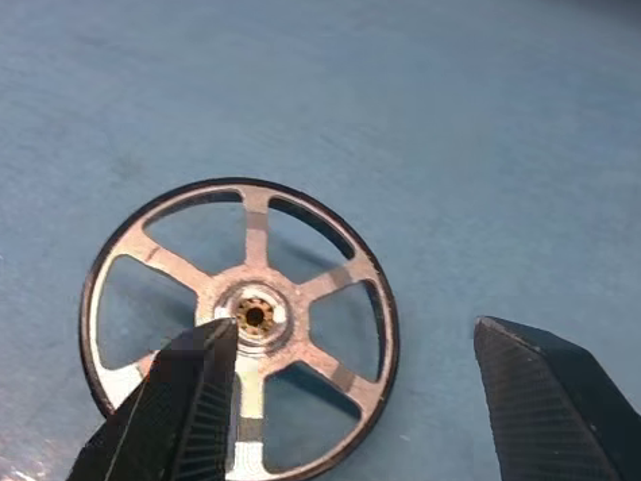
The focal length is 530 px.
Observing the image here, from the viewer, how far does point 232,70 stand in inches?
10.71

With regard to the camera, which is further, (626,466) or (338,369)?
(338,369)

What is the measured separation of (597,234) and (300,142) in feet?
0.438

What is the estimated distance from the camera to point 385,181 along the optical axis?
23.5 centimetres

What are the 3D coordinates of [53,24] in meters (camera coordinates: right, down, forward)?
(-0.138, -0.111, 0.275)

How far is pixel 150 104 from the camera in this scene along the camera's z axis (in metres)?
0.248

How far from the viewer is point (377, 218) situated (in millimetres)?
221

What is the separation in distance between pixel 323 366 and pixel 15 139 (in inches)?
6.69

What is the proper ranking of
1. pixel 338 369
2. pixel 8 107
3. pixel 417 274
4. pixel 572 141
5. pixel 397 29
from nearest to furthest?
pixel 338 369 < pixel 417 274 < pixel 8 107 < pixel 572 141 < pixel 397 29

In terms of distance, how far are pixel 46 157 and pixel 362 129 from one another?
0.140 meters

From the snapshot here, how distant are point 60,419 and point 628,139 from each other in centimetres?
28.3

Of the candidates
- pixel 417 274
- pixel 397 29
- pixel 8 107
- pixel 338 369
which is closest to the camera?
pixel 338 369

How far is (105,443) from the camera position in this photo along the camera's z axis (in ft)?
0.213

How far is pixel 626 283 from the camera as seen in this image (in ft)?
0.708

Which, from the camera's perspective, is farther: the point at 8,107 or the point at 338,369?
the point at 8,107

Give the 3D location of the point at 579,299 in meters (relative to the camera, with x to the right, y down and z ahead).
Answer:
(0.099, 0.023, 0.208)

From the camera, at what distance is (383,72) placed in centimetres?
28.6

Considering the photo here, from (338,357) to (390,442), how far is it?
3.1cm

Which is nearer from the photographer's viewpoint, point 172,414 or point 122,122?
point 172,414

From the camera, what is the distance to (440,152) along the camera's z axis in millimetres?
252

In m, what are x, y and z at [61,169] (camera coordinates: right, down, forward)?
(-0.107, -0.029, 0.217)

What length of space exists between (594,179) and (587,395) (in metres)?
0.211

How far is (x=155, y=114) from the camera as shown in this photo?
0.245 m
